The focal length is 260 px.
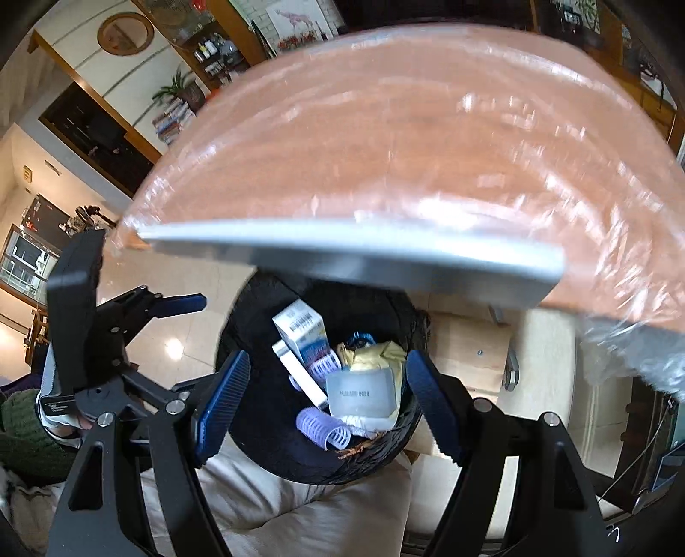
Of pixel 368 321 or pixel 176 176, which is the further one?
pixel 368 321

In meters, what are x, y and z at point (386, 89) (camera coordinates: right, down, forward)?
(0.045, -0.162, 0.166)

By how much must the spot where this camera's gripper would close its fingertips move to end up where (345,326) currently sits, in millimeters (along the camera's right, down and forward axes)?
(19, 16, 239)

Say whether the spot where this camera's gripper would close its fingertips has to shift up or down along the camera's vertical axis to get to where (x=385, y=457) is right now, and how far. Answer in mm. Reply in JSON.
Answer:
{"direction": "down", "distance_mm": 97}

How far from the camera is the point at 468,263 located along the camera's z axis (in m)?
0.08

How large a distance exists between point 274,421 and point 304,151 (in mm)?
288

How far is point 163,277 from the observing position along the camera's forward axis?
56.94 inches

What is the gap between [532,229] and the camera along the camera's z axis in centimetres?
8.7

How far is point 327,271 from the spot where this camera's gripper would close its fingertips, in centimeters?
4.5

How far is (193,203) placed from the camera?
0.20m

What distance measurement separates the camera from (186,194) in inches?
8.54

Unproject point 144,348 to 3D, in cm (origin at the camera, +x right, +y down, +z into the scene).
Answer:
(-116.1, 36.5, 131.4)

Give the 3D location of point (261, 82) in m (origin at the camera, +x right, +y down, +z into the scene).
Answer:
(-0.106, -0.317, 0.302)

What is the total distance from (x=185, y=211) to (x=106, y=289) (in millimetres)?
2763

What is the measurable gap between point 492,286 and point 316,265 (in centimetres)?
7.9

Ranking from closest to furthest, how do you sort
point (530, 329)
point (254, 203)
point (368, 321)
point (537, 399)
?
point (254, 203) < point (368, 321) < point (537, 399) < point (530, 329)

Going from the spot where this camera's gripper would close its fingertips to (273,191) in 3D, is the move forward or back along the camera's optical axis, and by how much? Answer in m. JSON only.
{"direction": "forward", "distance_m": 0.030}

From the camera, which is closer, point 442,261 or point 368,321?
point 442,261

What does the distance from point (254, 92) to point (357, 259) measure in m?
0.34

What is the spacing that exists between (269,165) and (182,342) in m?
1.27

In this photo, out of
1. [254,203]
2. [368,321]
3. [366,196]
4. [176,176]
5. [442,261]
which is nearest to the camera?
[442,261]

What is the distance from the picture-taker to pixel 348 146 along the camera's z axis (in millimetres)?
149

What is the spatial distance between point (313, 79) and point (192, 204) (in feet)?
0.63

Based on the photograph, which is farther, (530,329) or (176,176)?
(530,329)

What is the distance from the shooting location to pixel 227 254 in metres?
0.15

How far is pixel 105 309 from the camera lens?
0.16 m

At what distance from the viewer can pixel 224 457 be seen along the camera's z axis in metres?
0.26
